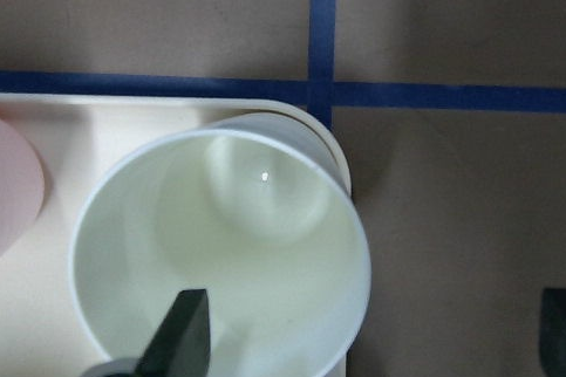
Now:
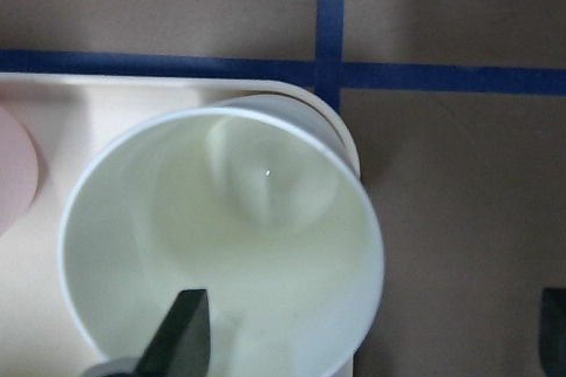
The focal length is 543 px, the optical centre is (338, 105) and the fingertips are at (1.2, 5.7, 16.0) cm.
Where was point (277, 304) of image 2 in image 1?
[272, 311]
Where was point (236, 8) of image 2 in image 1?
[233, 32]
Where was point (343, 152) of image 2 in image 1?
[334, 169]
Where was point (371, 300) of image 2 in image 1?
[360, 307]
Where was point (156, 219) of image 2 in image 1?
[159, 232]
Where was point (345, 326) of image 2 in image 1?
[335, 331]
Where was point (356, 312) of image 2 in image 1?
[346, 318]
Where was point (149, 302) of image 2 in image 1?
[152, 309]
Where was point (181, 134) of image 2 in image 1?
[182, 153]
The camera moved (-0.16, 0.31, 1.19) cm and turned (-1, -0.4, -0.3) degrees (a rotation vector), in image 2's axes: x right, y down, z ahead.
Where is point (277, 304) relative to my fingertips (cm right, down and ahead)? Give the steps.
Match in image 1: (272, 311)
Lens distortion: small
With the camera's turn undone = (272, 311) rotated by (1, 0.4, 0.3) degrees = (275, 300)
Parallax in y = 300 - 304 = -4 px, too small to triangulate
Estimated depth ~ 17.6 cm
Right of the camera = (x - centre x) * depth / focal length = (277 - 338) * 17.6 / 543 = -2.0 cm
Down from the camera = (y - centre y) * depth / focal length = (304 - 105) * 17.6 / 543 = 6.5 cm
From the fingertips = (right, down, depth) - fingertips = (-2.0, 6.5, 17.6) - (1.2, 5.7, 16.0) = (-3.2, 0.8, 1.6) cm
If I closed now, would that point be between the fingertips? maybe
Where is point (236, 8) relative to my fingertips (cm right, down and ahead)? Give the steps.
Match in image 1: (233, 32)
Lens distortion: small
With the camera's turn undone = (233, 32) rotated by (1, 0.4, 0.3) degrees = (237, 22)
Parallax in y = 22 - 8 = 14 px
Pixels from centre = 22 - 105 = -83 px
Depth = (focal length * move down - pixels from centre * move ahead) / parallax = (543 * 0.31 - (-83) * 1.19) / 14 = (168.33 - (-98.77)) / 14 = 267.1 / 14 = 19.1 cm
Right of the camera = (x - centre x) * depth / focal length = (236 - 338) * 19.1 / 543 = -3.6 cm
Down from the camera = (y - centre y) * depth / focal length = (8 - 105) * 19.1 / 543 = -3.4 cm
From the fingertips = (right, down, depth) - fingertips = (-3.6, -3.4, 19.1) - (1.2, 5.7, 16.0) = (-4.8, -9.1, 3.1) cm
If I closed now, would that point be between the fingertips? no
